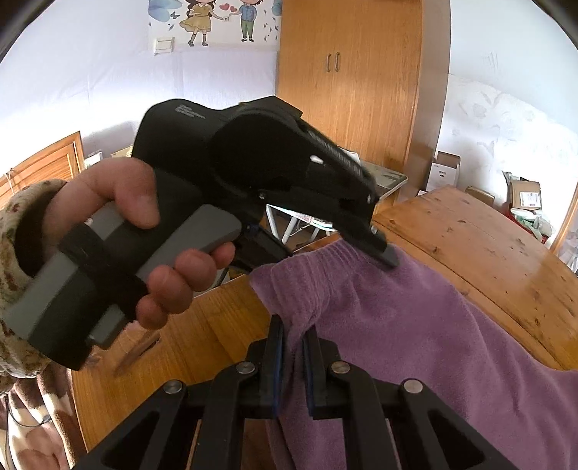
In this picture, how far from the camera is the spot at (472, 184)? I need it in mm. about 1073 millimetres
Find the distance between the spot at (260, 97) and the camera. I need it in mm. about 1220 millimetres
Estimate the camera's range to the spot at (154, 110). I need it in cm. about 8.2 centimetres
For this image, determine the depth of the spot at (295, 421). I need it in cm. about 9.6 centimetres
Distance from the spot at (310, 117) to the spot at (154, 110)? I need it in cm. about 120.5 centimetres
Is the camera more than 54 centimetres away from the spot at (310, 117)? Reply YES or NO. YES
